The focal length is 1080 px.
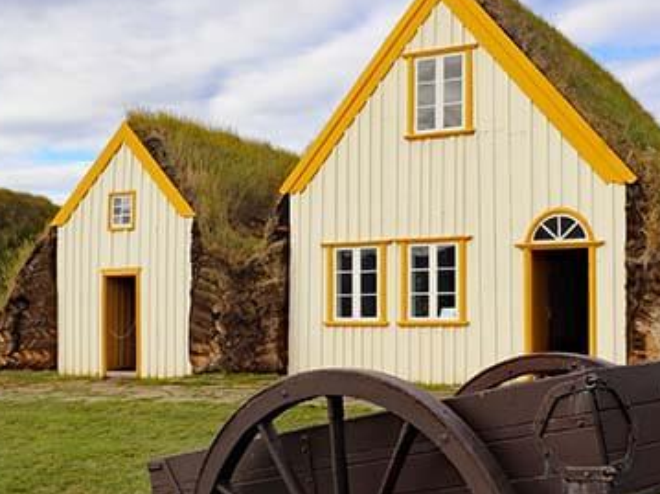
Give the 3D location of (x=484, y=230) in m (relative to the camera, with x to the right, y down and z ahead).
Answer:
(2.73, -0.28, 19.17)

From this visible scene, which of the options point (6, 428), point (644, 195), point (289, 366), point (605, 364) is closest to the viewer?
point (605, 364)

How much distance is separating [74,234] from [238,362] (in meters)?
5.29

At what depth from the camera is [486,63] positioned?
1954 cm

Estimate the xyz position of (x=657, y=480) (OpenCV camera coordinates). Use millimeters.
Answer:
(931, 665, 3046)

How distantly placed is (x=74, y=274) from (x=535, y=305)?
10.7 m

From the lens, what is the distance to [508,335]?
1873 cm

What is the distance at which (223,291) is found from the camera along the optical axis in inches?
862

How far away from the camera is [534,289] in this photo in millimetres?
18871

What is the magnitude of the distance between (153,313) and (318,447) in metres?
19.7

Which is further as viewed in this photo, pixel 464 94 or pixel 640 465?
pixel 464 94

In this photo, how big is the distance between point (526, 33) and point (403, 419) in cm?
1769

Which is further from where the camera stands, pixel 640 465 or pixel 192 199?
pixel 192 199

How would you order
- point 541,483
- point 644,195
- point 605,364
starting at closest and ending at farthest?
point 541,483
point 605,364
point 644,195

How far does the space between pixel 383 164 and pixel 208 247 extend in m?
4.28

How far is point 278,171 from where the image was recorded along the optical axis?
25.7 meters

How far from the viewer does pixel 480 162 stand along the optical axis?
1933 cm

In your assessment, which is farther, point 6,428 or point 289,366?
point 289,366

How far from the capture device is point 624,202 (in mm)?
18017

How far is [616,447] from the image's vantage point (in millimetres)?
2910

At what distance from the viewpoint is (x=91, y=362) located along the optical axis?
23652mm

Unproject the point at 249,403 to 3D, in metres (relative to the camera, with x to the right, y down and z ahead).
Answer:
(-0.26, 0.50, 3.41)

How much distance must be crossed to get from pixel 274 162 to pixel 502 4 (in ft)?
25.0
